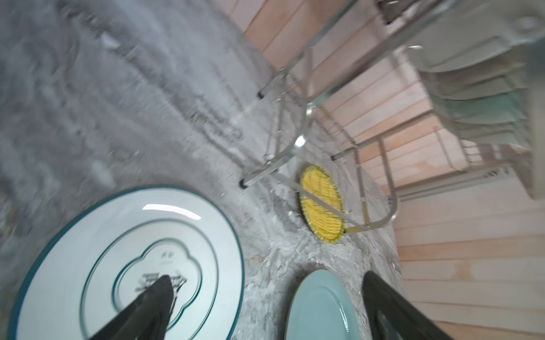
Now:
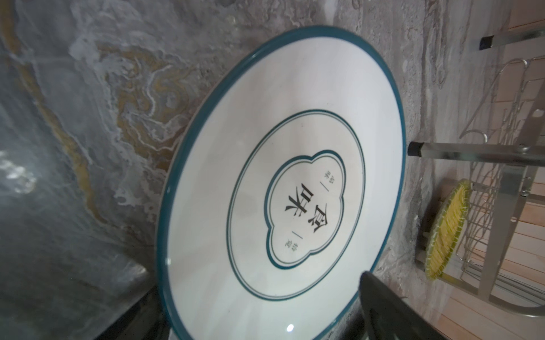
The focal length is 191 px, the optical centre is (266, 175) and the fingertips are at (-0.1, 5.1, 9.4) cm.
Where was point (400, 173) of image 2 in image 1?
[223, 214]
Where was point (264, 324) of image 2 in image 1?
out of view
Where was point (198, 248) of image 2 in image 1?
out of view
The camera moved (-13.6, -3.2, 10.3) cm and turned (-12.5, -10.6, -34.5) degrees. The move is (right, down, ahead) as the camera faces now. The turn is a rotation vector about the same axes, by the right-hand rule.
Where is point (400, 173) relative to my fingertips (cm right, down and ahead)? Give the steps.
Match in image 1: (223, 214)
Lens distortion: small
Corrected for the turn = (223, 214) rotated by (12.5, 10.6, 34.5) degrees = (255, 154)
Shift in x = 255 - 400 = -145 px
Pixels from centre = 255 - 266 = -11 px
Depth = (focal length × move right - pixels from centre × move ahead) / shift = (191 × (-13.6) - (-11) × 10.3) / (-145) = (-2597.6 - (-113.3)) / (-145) = -2484.3 / (-145) = 17.1 cm
Right of the camera = (x - centre x) × depth / focal length = (400 - 266) × 17.1 / 191 = 12.0 cm
Down from the camera = (y - centre y) × depth / focal length = (173 - 175) × 17.1 / 191 = -0.2 cm
From the fingertips = (right, down, depth) - fingertips = (12.0, -0.2, 17.1) - (-0.1, 5.1, 9.4) = (12.1, -5.3, 7.7) cm
Between the fingers? no
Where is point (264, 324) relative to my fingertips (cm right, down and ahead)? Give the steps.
Match in image 1: out of view, so can't triangulate
Depth by eye ≈ 12.9 cm
Right of the camera ≈ -0.2 cm
Down from the camera ≈ 9.5 cm
From the fingertips = (right, down, depth) - fingertips = (-0.2, 9.5, 12.9) - (-0.1, 5.1, 9.4) = (-0.1, 4.4, 3.5) cm
Between the fingers? no
